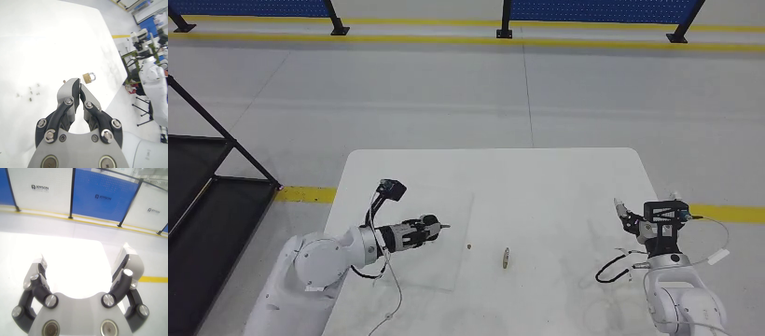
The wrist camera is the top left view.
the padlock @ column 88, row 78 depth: 32.6 centimetres.
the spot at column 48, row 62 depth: 25.4 centimetres.
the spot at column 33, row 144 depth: 18.7 centimetres.
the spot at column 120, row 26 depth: 272.7 centimetres.
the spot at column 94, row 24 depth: 47.9 centimetres.
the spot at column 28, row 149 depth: 17.7 centimetres.
